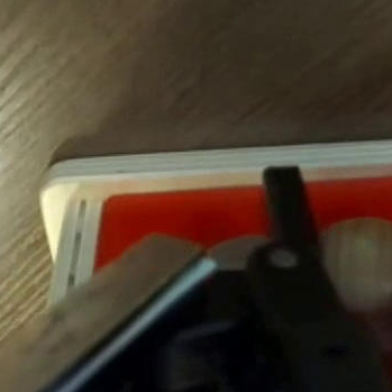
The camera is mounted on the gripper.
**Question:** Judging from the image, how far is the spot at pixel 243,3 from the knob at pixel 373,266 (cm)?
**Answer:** The distance is about 7.1 cm.

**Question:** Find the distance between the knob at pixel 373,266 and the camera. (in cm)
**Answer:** That's 15.2 cm.

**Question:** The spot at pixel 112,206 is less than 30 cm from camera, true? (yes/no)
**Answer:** Yes

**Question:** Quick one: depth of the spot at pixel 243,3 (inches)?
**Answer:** 7.3 in, roughly.

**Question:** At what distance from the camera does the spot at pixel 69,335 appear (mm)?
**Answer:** The camera is 109 mm from the spot at pixel 69,335.

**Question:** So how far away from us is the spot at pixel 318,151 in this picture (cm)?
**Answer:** It's about 20.7 cm away.

